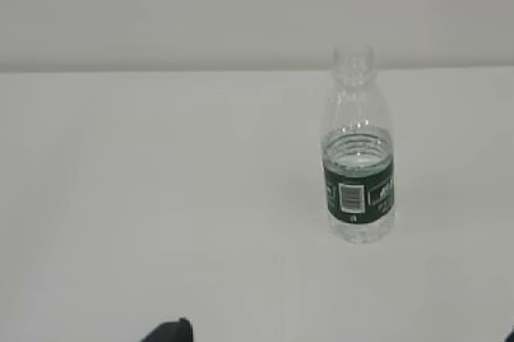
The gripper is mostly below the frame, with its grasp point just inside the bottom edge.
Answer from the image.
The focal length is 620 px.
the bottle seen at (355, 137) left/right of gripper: right
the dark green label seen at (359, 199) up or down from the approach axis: down
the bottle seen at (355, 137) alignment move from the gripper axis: right by 1.7 cm / down by 7.5 cm
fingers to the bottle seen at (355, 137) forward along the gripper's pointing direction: 36.3 cm
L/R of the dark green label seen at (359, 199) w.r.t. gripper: right
